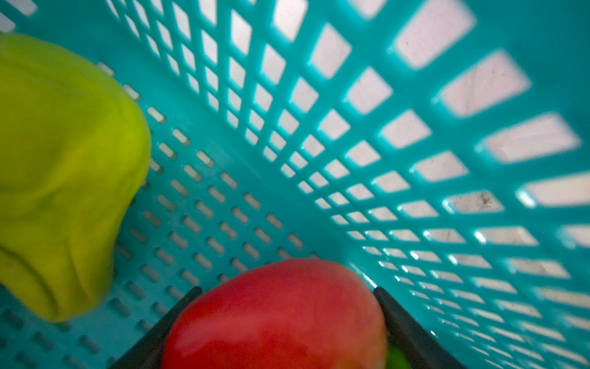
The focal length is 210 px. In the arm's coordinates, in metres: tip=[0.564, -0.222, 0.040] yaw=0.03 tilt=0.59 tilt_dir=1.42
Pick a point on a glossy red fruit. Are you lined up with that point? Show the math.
Glossy red fruit: at (274, 326)
Spot straight below the gripper: (287, 301)
Error right in the image: about -0.009 m
Error up in the image: about 0.009 m (measured in the arm's xy plane; from this camera angle, the point appears below the landing spot)
Image right, in the arm's axes = (cos(yaw), sin(yaw)) = (cos(0.03), sin(0.03)) = (1.000, 0.030)
Image up, in the arm's axes = (-sin(yaw), cos(yaw)) = (-0.030, 1.000)
Move = error right * image right + error up * image up = -0.009 * (1.000, 0.030) + 0.009 * (-0.030, 1.000) = (-0.009, 0.009) m
Target = tip + move = (0.564, -0.222) + (-0.009, 0.009) = (0.555, -0.213) m
Distance to move = sqrt((-0.009)^2 + 0.009^2) = 0.013 m
Lined up (within 0.02 m)? 0.013 < 0.02, so yes
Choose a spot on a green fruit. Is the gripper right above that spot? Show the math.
Green fruit: at (64, 175)
Spot straight below the gripper: (287, 301)
Error right in the image: about -0.064 m
Error up in the image: about 0.048 m
Image right, in the arm's axes = (cos(yaw), sin(yaw)) = (cos(0.03), sin(0.03)) = (1.000, 0.030)
Image up, in the arm's axes = (-sin(yaw), cos(yaw)) = (-0.030, 1.000)
Move = error right * image right + error up * image up = -0.064 * (1.000, 0.030) + 0.048 * (-0.030, 1.000) = (-0.065, 0.046) m
Target = tip + move = (0.564, -0.222) + (-0.065, 0.046) = (0.499, -0.176) m
Distance to move = sqrt((-0.065)^2 + 0.046^2) = 0.080 m
Lined up (within 0.02 m)? 0.080 >= 0.02, so no
